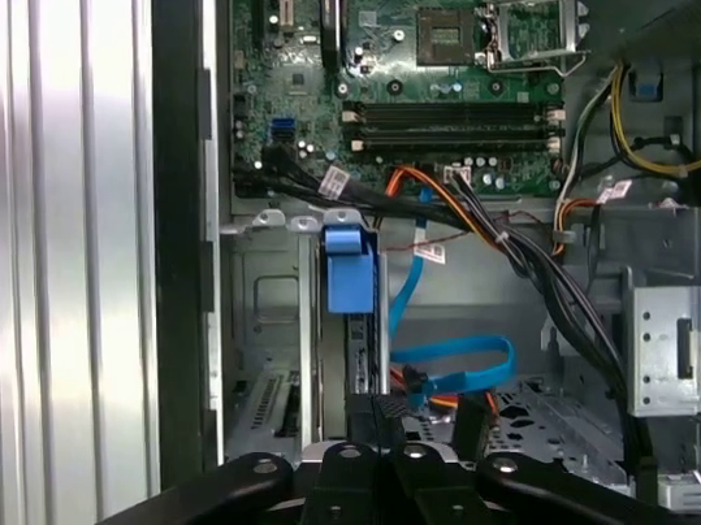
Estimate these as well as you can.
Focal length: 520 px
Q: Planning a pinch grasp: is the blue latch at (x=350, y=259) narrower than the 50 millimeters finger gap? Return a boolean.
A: True
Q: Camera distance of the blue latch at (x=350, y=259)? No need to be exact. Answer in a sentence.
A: I'd say 239 millimeters.
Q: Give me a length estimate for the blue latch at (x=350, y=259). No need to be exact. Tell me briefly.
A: Approximately 40 millimeters.
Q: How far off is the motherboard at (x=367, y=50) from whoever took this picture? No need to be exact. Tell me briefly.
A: 380 millimeters or so.
